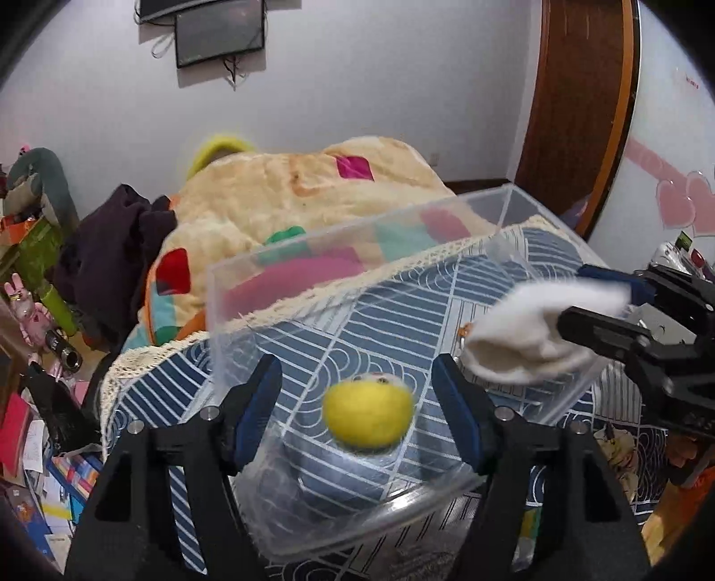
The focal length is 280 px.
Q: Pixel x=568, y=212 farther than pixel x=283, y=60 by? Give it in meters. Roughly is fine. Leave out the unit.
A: 0.48
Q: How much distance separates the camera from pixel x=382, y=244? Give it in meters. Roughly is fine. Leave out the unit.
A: 0.20
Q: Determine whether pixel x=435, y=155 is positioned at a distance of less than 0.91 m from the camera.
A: no
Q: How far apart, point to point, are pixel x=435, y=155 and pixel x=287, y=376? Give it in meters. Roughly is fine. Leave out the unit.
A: 1.82
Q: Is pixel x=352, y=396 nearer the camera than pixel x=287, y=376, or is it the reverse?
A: pixel x=352, y=396
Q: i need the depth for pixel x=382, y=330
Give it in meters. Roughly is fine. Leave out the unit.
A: 0.21
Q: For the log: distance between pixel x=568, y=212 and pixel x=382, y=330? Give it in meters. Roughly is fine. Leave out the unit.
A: 1.91
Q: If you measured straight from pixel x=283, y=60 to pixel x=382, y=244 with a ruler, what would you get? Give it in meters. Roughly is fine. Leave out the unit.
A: 1.30
